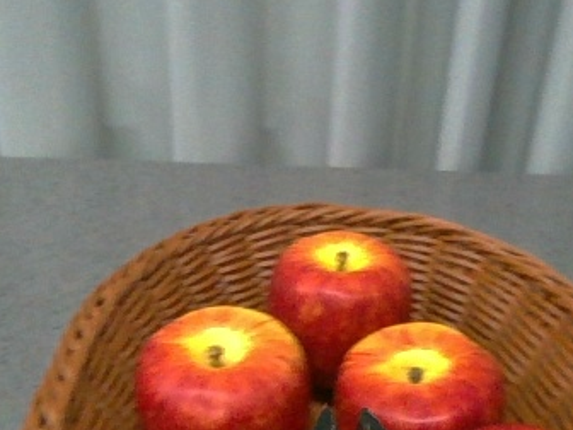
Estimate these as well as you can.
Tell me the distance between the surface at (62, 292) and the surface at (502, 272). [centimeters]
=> 26.4
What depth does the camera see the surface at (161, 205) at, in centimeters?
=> 54.1
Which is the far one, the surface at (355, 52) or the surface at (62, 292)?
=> surface at (355, 52)
